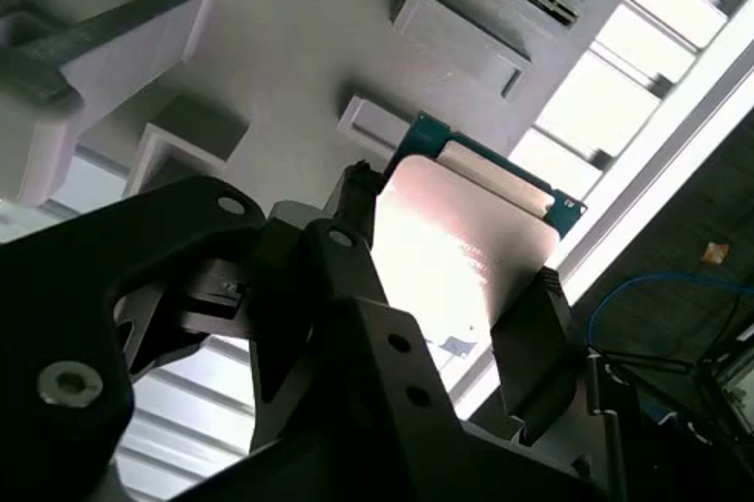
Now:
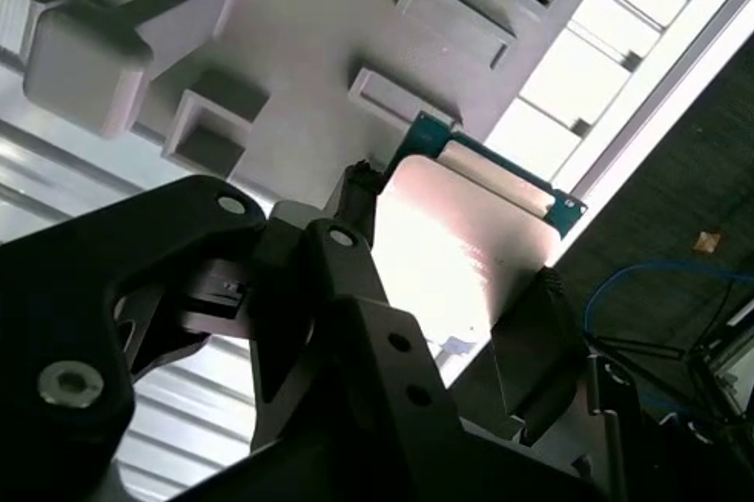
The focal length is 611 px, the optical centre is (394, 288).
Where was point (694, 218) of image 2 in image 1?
[703, 230]
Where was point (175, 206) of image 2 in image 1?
on the gripper
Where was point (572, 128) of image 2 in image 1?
[591, 160]
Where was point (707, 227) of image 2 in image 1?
[715, 239]
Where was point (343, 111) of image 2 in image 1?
[332, 143]
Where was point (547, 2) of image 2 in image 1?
[568, 22]
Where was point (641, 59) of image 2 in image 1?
[672, 84]
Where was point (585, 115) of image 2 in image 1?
[608, 147]
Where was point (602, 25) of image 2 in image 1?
[630, 47]
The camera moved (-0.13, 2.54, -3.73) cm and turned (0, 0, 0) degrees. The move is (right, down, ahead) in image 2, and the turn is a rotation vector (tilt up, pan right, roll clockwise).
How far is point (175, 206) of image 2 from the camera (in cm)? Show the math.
In image 1: it moves with the camera, so can't triangulate
Estimated depth ≈ 10.3 cm
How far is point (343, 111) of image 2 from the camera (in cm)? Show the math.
In image 1: (332, 143)
Lens distortion: small
Without the rotation = (332, 143) rotated by (0, 0, 0) degrees = (332, 143)
Disparity in y = 143 - 111 = 32 px
Pixels from centre = 143 - 288 = -145 px
Depth = (focal length * move down - pixels from centre * move ahead) / disparity = (611 * 2.54 - (-145) * (-3.73)) / 32 = (1551.94 - 540.85) / 32 = 1011.09 / 32 = 31.6 cm
